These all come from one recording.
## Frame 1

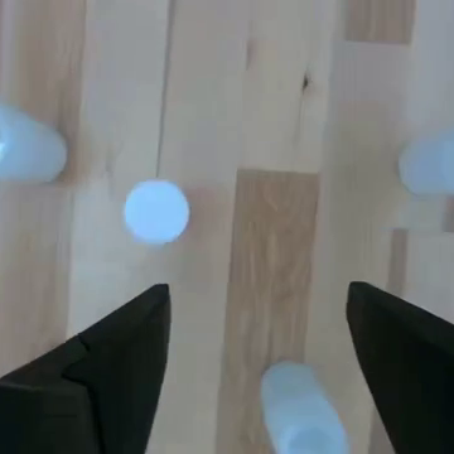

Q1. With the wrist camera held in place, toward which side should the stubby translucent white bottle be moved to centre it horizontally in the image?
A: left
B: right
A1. A: left

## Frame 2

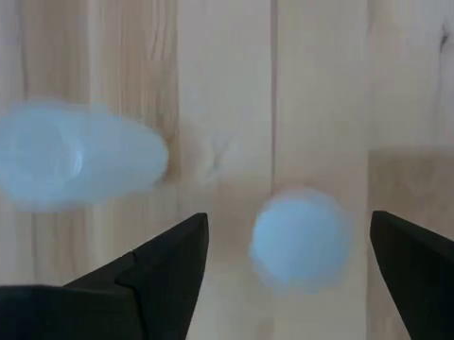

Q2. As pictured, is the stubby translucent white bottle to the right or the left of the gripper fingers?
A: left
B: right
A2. A: left

